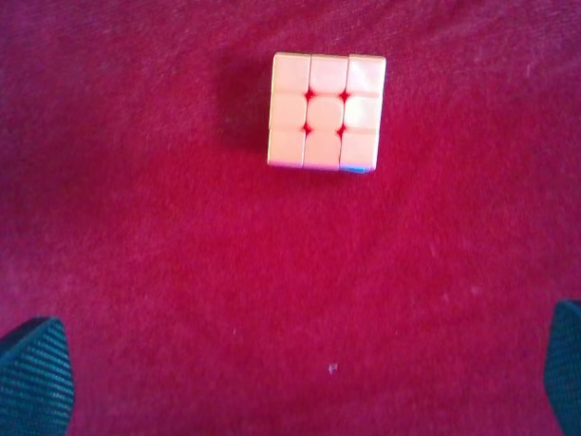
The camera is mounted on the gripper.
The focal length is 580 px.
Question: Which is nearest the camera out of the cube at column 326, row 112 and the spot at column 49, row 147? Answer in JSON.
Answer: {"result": "cube at column 326, row 112"}

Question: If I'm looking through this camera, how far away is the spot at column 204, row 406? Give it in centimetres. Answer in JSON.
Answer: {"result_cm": 37.8}

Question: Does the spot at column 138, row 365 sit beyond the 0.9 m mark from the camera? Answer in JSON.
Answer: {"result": false}

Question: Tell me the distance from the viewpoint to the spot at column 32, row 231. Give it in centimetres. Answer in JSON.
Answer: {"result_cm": 36.8}

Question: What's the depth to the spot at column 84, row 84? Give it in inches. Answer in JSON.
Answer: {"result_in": 13.8}

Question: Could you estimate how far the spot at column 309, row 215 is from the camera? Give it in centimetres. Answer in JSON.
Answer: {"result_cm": 35.6}

